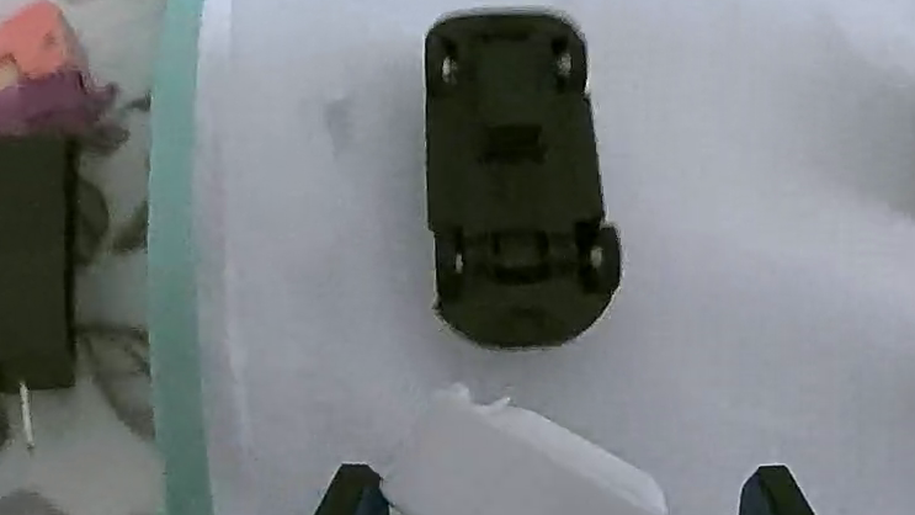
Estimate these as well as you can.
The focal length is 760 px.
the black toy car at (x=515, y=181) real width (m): 0.034
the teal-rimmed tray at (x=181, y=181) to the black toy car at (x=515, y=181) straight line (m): 0.070
